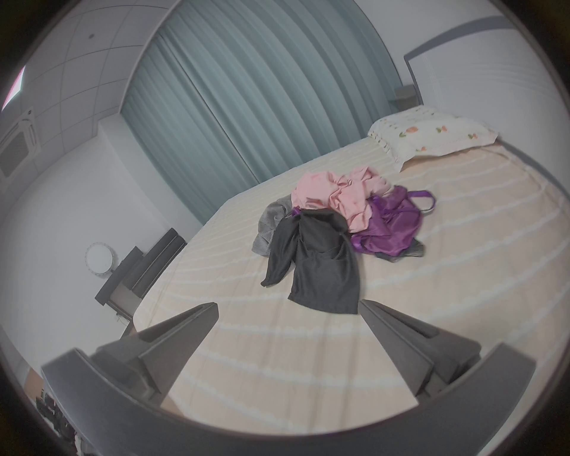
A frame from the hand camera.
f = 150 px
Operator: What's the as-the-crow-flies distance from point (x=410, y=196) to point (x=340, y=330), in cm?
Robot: 35.4 cm
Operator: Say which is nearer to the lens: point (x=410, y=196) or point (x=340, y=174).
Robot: Point (x=410, y=196)
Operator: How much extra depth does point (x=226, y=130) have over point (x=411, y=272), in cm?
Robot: 122.2 cm
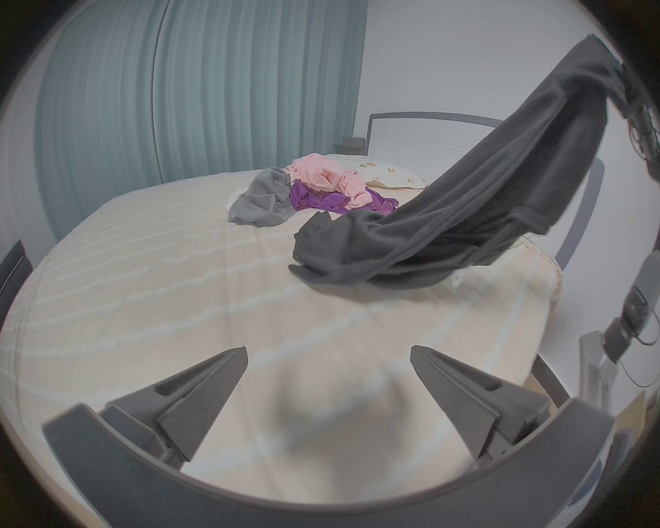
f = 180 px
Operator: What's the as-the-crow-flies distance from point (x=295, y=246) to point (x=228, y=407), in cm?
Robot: 23.9 cm
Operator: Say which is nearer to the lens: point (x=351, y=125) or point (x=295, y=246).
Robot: Point (x=295, y=246)
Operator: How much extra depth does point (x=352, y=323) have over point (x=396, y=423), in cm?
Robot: 8.6 cm
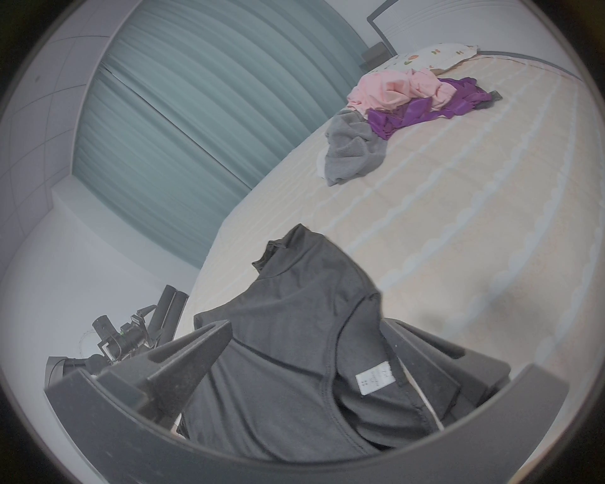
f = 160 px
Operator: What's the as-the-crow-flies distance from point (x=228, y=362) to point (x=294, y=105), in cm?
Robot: 161.8 cm
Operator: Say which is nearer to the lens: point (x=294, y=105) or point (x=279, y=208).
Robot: Point (x=279, y=208)
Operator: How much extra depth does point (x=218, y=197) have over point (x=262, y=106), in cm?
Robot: 50.4 cm
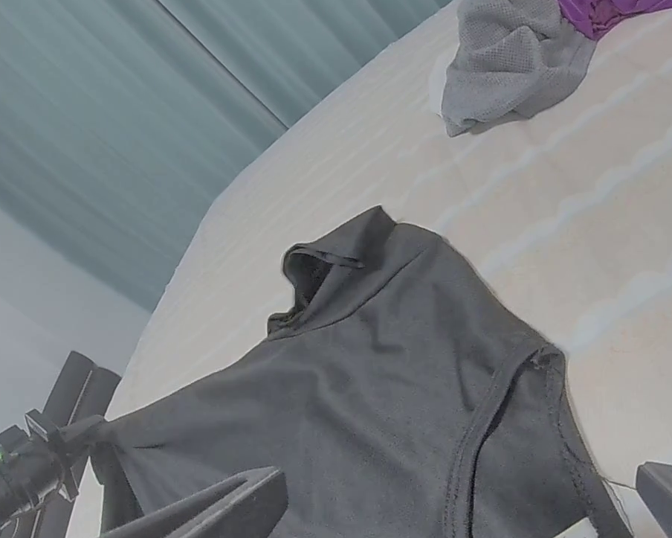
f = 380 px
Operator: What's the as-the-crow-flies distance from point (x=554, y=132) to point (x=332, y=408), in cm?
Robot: 26.0 cm
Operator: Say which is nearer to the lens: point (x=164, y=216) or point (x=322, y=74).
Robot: Point (x=322, y=74)
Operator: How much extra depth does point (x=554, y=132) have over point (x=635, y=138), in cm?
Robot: 6.6 cm
